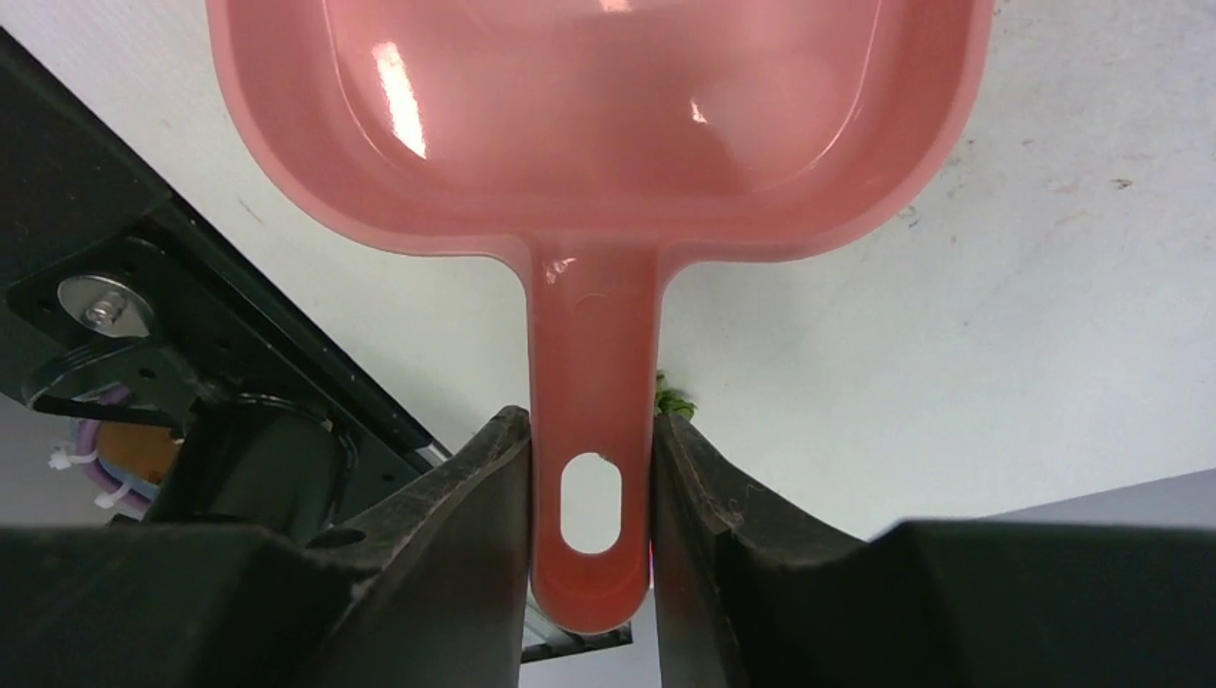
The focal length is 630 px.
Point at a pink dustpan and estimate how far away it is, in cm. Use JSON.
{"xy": [601, 142], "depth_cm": 13.4}
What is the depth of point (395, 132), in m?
0.13
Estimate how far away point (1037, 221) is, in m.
0.21
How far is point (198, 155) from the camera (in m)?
0.19
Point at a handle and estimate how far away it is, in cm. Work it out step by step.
Position in the image: (592, 280)
Edges: (595, 244), (595, 632)
Size in the image = 632 − 244 = 388 px
Real size ≈ 7.3 cm
Depth = focal length × real size / size in the image = 630 × 7.3 / 388 = 11.9 cm
